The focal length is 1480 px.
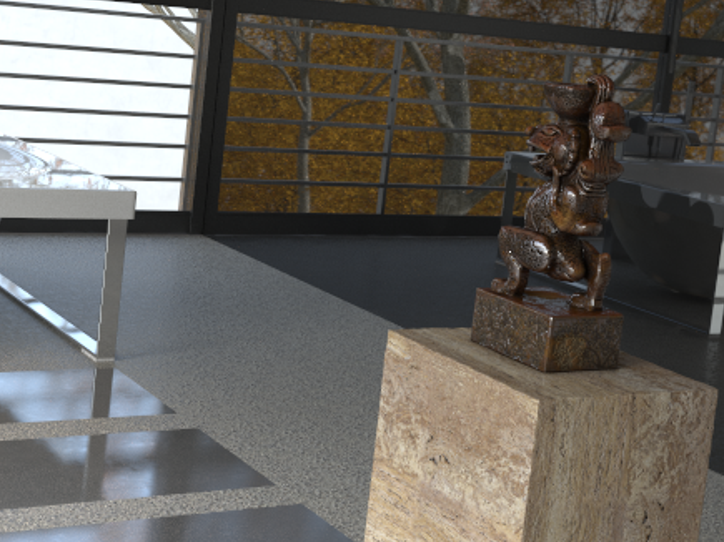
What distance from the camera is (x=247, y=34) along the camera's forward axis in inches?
242

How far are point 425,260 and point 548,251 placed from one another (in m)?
3.15

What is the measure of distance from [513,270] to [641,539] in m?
0.37

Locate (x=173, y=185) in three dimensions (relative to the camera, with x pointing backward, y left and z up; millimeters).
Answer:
(-8394, 1075, 489)

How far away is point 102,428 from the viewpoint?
3699 mm

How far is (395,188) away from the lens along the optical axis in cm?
521

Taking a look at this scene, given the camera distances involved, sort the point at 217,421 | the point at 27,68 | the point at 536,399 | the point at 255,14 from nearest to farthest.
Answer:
the point at 536,399 → the point at 217,421 → the point at 255,14 → the point at 27,68

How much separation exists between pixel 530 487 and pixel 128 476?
1.79 metres

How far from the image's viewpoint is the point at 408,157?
513cm

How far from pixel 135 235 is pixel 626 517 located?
4.67 metres

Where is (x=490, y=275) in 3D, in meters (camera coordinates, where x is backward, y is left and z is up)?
(-4.75, -0.41, -0.01)

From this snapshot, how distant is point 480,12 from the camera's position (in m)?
4.77

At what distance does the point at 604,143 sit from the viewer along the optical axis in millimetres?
1861

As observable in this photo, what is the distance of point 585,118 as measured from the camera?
1.90 m

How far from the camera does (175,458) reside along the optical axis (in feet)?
11.6

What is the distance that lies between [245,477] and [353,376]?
1038 millimetres

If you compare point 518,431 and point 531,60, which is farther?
point 531,60

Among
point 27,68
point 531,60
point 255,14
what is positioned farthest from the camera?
point 27,68

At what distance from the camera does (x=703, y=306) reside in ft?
13.0

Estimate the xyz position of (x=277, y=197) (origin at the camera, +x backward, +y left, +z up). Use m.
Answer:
(-5.94, 0.34, 0.30)

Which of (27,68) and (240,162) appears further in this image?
(27,68)

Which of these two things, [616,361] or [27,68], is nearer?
[616,361]

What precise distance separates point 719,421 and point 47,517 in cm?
180
